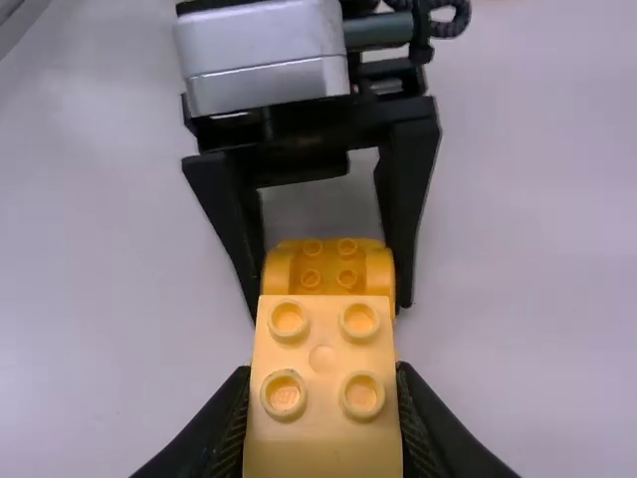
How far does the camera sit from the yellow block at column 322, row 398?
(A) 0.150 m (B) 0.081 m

(B) 0.081 m

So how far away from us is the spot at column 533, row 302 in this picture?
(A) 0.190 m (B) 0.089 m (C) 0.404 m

(A) 0.190 m

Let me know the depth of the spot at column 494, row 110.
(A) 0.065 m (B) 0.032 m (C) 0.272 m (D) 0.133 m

(C) 0.272 m

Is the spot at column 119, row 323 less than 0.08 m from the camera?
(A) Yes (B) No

(B) No

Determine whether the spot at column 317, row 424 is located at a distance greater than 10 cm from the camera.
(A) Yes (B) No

(B) No

